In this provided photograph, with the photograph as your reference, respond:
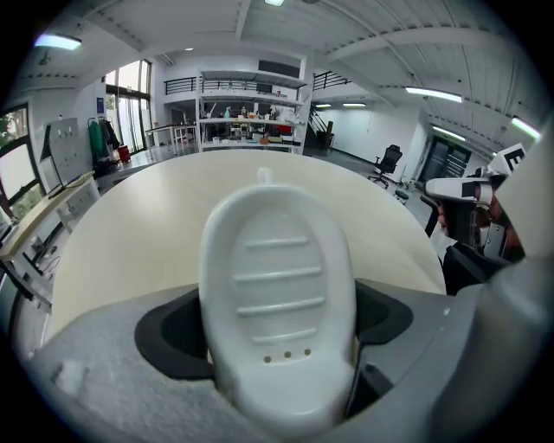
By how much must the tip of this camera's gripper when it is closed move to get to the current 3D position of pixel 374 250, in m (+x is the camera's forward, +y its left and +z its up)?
(0.091, -0.166, -0.005)

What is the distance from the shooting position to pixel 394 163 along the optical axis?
253.4 centimetres

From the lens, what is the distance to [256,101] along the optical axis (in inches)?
74.61

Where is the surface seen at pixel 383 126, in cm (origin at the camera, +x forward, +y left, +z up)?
(313.1, -358.3, 311.5)

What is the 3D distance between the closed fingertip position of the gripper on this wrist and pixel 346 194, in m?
0.355

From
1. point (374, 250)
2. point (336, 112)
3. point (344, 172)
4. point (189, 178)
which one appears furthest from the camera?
point (336, 112)

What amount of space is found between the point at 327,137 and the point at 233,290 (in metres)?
5.709

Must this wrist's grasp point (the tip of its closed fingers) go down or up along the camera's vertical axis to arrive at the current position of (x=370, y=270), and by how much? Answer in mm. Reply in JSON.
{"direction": "down", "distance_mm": 28}

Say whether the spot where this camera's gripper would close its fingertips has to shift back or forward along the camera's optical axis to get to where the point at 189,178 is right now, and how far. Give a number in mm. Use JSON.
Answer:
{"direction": "forward", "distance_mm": 253}

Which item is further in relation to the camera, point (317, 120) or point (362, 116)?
point (317, 120)

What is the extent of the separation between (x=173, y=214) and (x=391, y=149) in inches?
170.14

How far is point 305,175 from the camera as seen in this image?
46.9cm

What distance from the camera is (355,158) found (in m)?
4.541

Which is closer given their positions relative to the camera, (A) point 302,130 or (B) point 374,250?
(B) point 374,250

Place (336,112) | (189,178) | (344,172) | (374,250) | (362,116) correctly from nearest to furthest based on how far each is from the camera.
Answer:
(374,250) → (189,178) → (344,172) → (362,116) → (336,112)

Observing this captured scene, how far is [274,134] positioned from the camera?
361.6 cm

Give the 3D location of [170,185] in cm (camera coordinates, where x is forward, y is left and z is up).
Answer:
(32.0, 32.5, 9.9)

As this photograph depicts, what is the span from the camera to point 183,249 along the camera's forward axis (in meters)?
0.176

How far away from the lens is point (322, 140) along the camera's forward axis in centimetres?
469.9

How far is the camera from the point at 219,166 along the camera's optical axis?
464 millimetres

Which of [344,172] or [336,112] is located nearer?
[344,172]

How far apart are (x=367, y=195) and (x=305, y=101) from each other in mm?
2682

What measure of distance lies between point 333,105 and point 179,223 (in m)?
6.888

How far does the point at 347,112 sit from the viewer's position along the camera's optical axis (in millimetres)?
3987

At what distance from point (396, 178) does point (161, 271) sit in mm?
5273

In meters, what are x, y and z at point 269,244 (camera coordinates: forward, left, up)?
(0.096, 0.006, -0.020)

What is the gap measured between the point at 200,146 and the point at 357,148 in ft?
17.313
